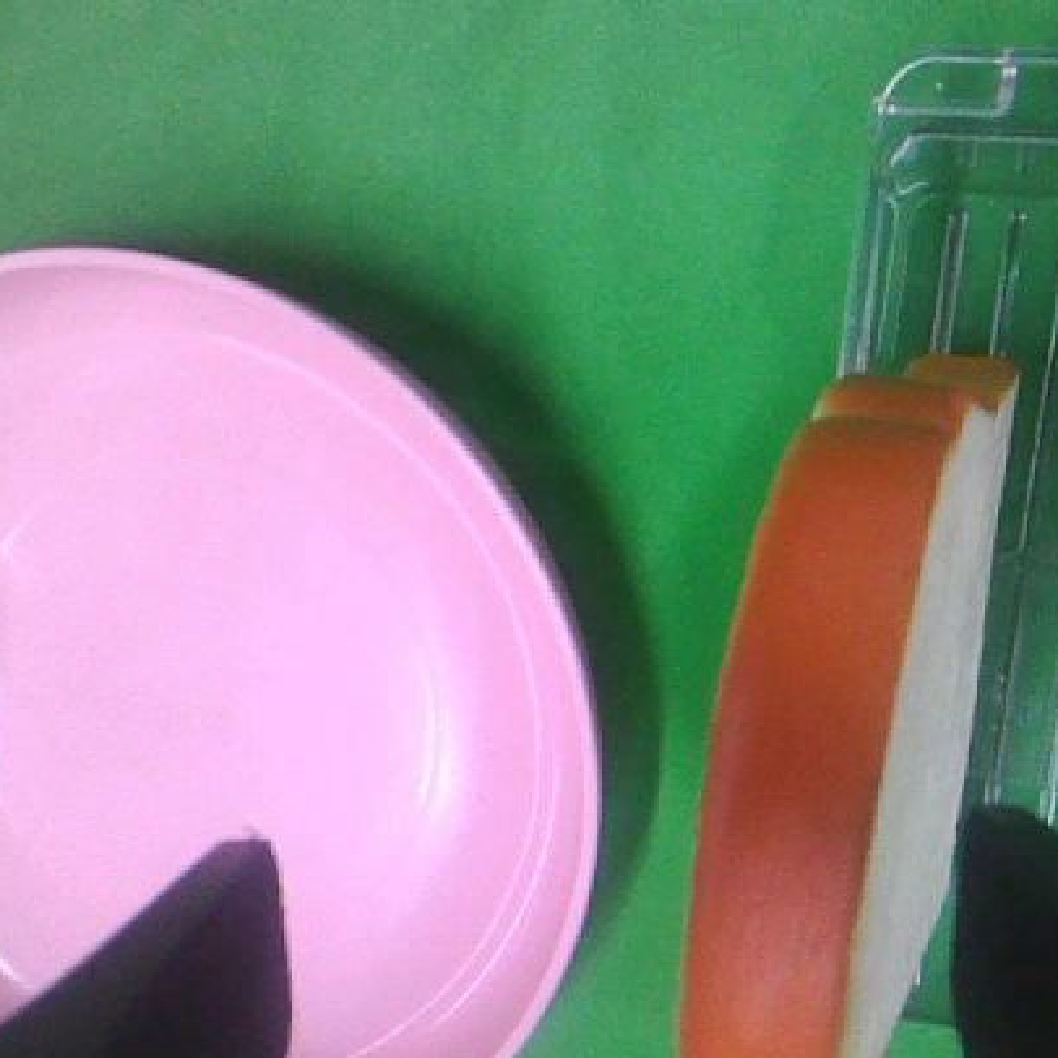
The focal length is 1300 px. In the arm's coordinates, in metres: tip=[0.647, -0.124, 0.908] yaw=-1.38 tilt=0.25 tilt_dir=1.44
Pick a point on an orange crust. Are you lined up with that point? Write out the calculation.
Orange crust: pixel (819, 637)
Spot straight below the gripper: (771, 507)
Error right in the image ~ 0.017 m
Error up in the image ~ 0.015 m, after correcting for the viewing angle (in raw pixels, the point is below the landing spot)
Image right, in the arm's axes = (cos(yaw), sin(yaw)) = (cos(-1.38), sin(-1.38)) = (0.190, -0.982)
Image up, in the arm's axes = (-sin(yaw), cos(yaw)) = (0.982, 0.190)
Move = error right * image right + error up * image up = 0.017 * (0.190, -0.982) + 0.015 * (0.982, 0.190) = (0.018, -0.014) m
Target = tip + move = (0.647, -0.124) + (0.018, -0.014) = (0.665, -0.138) m
Length of the move = sqrt(0.018**2 + (-0.014)**2) = 0.023 m
Lined up (within 0.02 m)? 0.023 >= 0.02, so no
